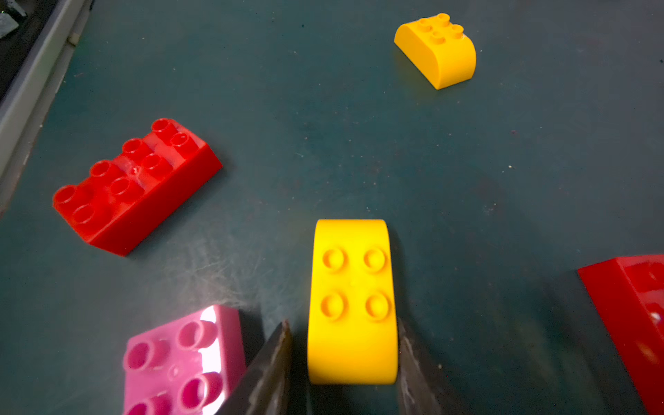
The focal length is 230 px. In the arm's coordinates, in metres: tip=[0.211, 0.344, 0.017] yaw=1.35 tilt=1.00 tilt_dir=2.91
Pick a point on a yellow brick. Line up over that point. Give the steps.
Yellow brick: at (352, 280)
Going straight down, the gripper lands at: (338, 336)
Error right in the picture ≈ 0.005 m
Error up in the picture ≈ 0.018 m
Picture right, in the arm's axes = (cos(yaw), sin(yaw)) = (cos(1.35), sin(1.35)) = (0.219, 0.976)
Picture up, in the arm's axes = (-sin(yaw), cos(yaw)) = (-0.976, 0.219)
Move = error right · picture right + error up · picture up = 0.005 · (0.219, 0.976) + 0.018 · (-0.976, 0.219) = (-0.016, 0.009) m
New position = tip + move = (0.211, 0.344) + (-0.016, 0.009) = (0.195, 0.353) m
Length of the move = √((-0.016)² + 0.009²) = 0.018 m
Lined up before moving (within 0.02 m)? 0.018 < 0.02, so yes
